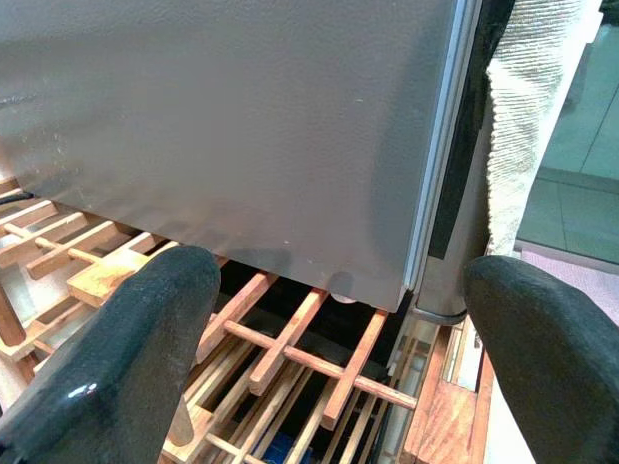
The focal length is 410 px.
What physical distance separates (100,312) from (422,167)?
0.174 meters

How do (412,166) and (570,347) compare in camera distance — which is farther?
(412,166)

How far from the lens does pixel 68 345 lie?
6.1cm

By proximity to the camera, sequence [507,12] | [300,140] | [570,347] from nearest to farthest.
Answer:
[570,347]
[507,12]
[300,140]

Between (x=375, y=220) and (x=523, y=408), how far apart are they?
16.6 cm

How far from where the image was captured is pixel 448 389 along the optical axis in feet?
0.789

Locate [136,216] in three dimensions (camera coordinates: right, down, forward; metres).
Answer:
(-0.150, -0.013, 0.354)

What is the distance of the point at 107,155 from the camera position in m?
0.325

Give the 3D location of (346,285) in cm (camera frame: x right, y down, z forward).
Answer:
(2.5, 3.7, 28.3)

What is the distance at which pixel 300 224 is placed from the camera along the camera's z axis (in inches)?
10.63

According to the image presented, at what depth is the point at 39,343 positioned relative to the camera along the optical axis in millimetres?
464

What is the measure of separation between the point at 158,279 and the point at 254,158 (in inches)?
7.46

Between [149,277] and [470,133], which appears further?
[470,133]

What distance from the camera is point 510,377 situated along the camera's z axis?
0.273ft

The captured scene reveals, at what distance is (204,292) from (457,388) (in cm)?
20.3

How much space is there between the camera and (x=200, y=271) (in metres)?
0.089

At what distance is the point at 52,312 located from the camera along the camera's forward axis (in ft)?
1.578

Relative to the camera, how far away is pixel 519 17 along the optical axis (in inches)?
6.46

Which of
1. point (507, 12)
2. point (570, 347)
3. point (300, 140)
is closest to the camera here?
point (570, 347)

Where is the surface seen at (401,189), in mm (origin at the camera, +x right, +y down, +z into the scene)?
(50, -23, 221)

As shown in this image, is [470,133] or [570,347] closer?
[570,347]

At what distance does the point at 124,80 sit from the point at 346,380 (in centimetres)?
24.0

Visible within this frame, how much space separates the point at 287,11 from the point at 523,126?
12.5cm
